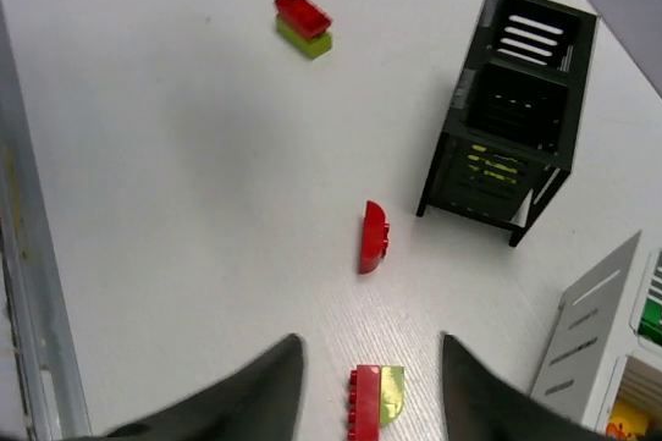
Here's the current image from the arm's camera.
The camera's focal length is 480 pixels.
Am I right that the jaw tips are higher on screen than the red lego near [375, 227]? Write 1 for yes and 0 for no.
0
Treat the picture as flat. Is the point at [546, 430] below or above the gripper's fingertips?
below
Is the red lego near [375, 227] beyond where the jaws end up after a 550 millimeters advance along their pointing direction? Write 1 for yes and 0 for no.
0
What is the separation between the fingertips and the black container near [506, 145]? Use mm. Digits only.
276
